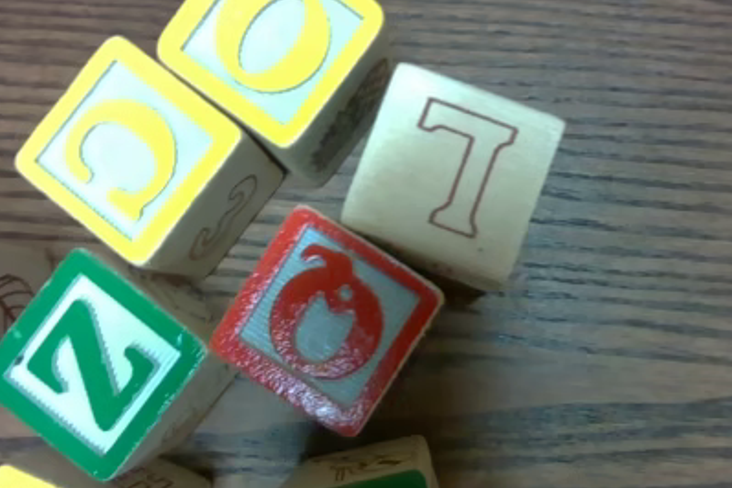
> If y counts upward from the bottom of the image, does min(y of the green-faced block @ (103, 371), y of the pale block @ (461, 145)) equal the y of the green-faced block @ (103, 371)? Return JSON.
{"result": "yes"}
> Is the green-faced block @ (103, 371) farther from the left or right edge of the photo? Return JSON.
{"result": "right"}
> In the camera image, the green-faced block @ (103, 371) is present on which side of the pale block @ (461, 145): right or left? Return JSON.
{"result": "left"}
